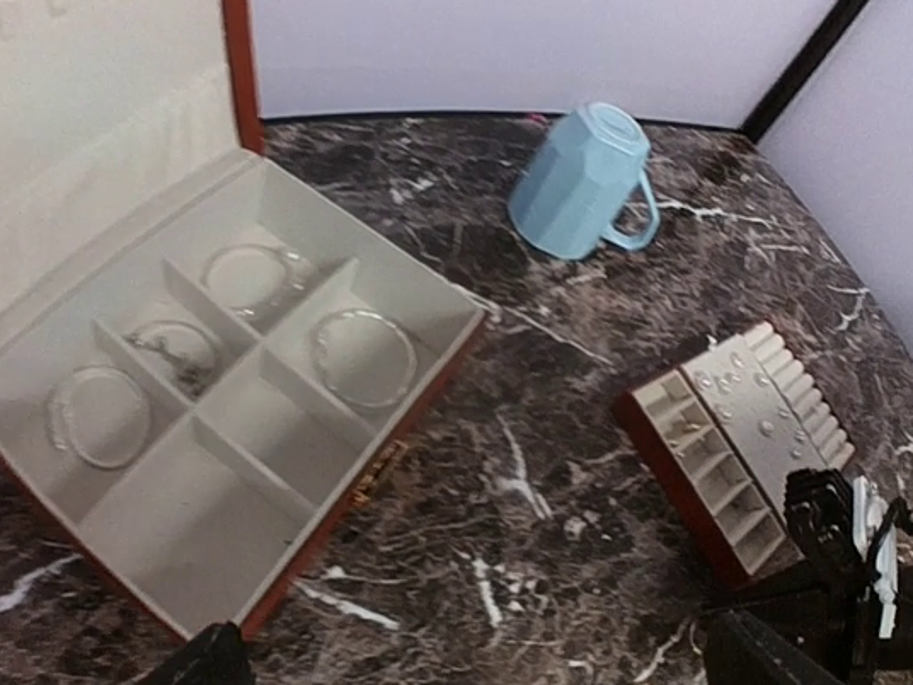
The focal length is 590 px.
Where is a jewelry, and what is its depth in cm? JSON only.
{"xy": [358, 345], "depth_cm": 34.7}
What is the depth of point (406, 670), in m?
0.26
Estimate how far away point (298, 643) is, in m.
0.25
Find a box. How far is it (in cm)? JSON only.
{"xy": [193, 353], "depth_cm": 30.8}
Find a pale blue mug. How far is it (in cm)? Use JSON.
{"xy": [574, 188], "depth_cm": 41.0}
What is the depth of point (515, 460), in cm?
34.9
